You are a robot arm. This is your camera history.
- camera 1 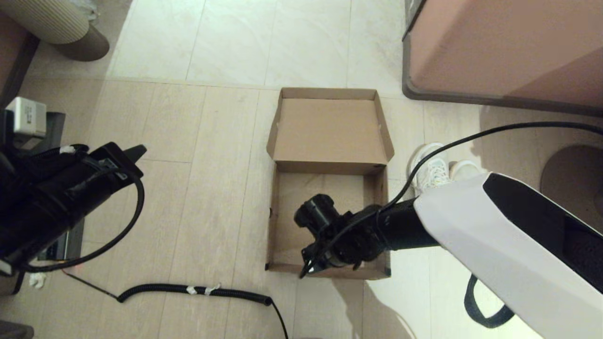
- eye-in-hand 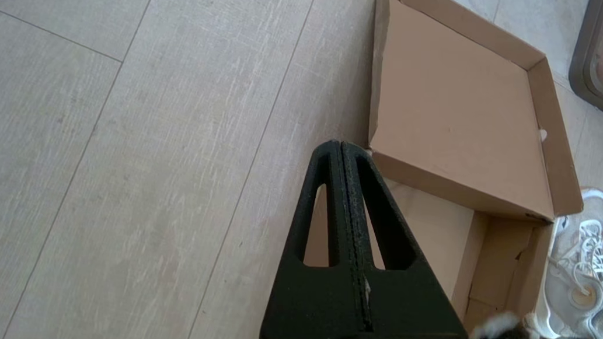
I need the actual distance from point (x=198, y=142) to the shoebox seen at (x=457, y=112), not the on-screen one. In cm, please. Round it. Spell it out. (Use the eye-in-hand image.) Thirty-five centimetres.
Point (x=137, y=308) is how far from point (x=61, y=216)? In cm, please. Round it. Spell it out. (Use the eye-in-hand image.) Thirteen centimetres.
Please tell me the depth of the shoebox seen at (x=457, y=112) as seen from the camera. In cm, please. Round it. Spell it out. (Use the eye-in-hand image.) Fifty-two centimetres.
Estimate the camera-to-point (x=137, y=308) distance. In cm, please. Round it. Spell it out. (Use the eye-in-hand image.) Forty-three centimetres.
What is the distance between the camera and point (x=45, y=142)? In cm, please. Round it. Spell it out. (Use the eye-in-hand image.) Forty centimetres.
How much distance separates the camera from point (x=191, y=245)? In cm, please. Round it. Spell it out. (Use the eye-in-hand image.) Forty-five centimetres.
